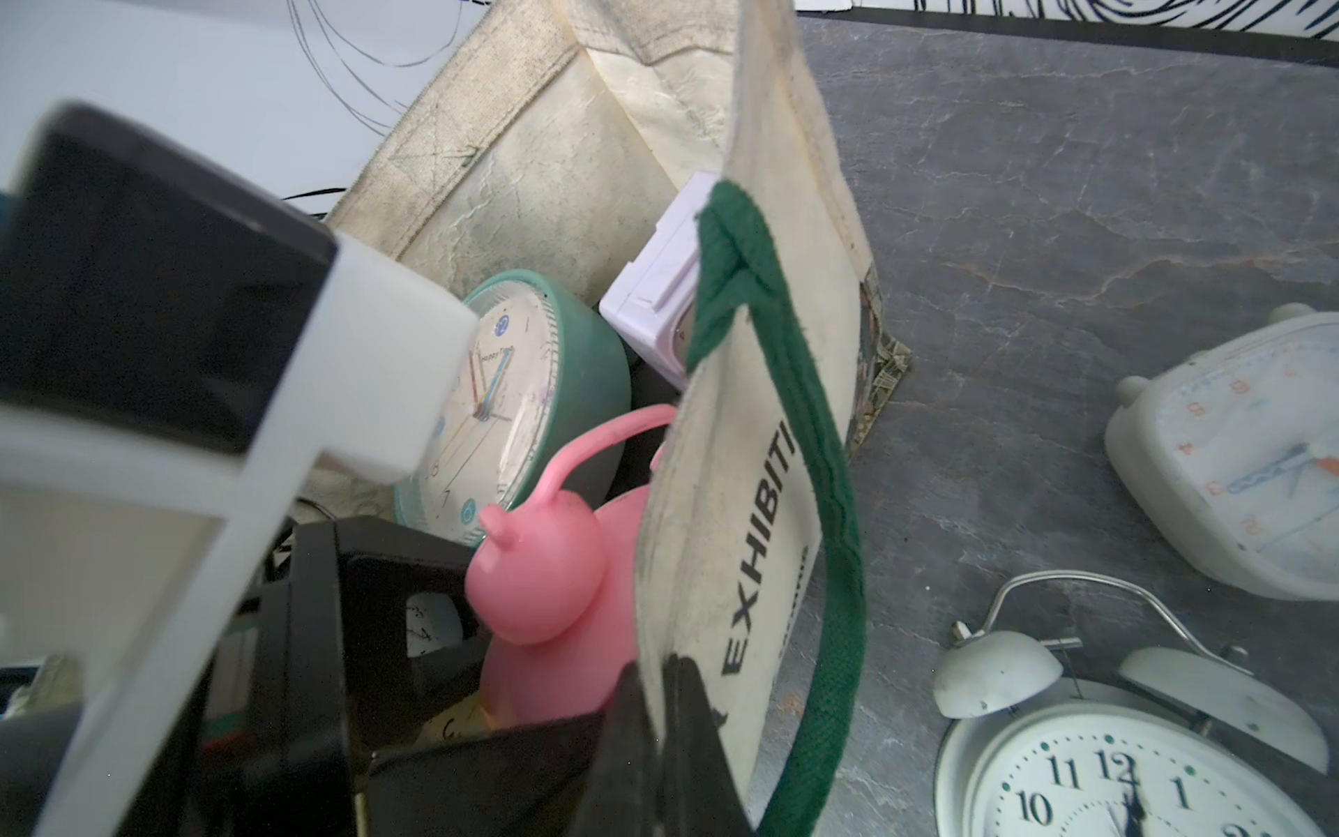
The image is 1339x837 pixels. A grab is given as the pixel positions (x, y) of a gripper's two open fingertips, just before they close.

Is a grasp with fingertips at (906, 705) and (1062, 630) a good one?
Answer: Yes

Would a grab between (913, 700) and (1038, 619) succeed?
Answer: Yes

